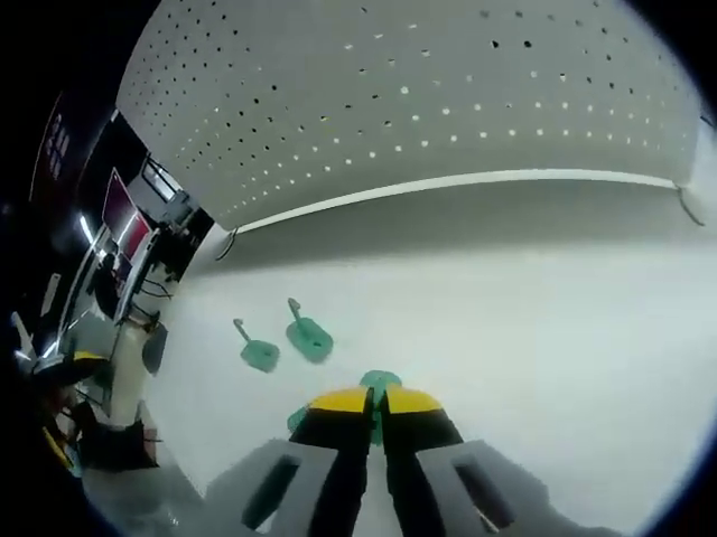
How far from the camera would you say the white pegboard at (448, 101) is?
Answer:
13.9 centimetres.
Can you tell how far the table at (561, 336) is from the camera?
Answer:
10.3 centimetres.
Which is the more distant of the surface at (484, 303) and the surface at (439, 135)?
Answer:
The surface at (439, 135).
